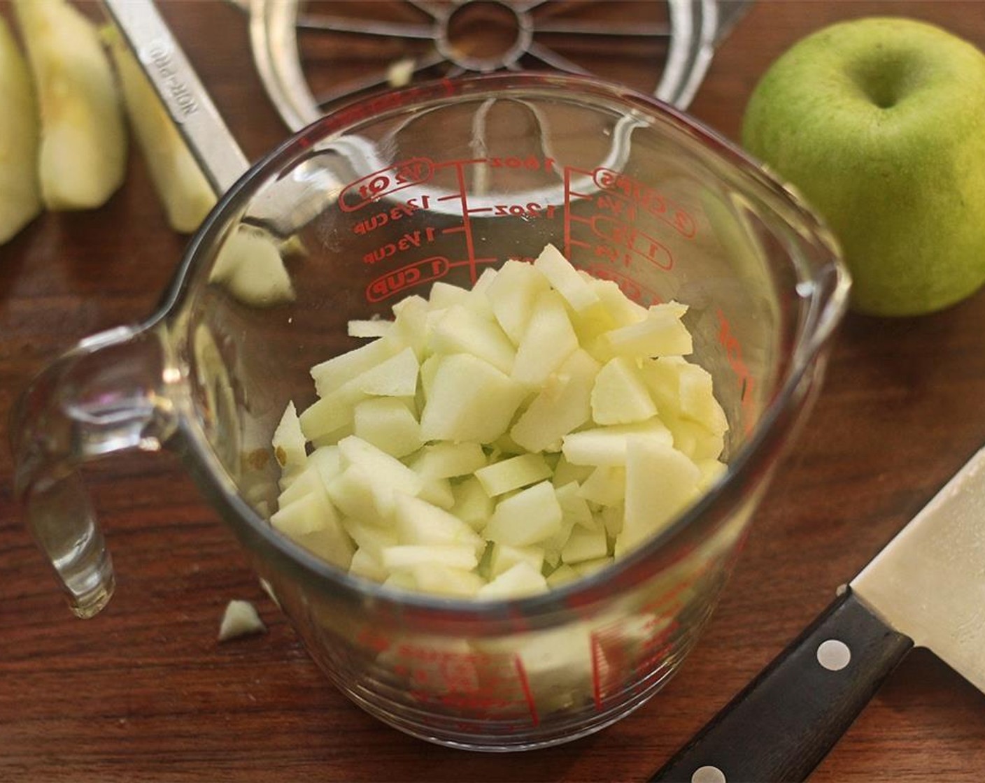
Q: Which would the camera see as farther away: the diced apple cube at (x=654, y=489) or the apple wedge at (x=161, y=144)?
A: the apple wedge
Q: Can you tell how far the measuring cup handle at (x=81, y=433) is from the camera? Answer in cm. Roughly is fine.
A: 34cm
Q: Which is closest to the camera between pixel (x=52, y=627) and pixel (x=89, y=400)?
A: pixel (x=89, y=400)
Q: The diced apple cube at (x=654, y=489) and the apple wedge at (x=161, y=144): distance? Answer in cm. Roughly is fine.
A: 19cm
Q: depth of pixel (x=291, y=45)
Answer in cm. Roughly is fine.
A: 52cm
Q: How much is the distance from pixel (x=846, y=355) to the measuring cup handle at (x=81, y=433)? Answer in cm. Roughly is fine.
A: 20cm
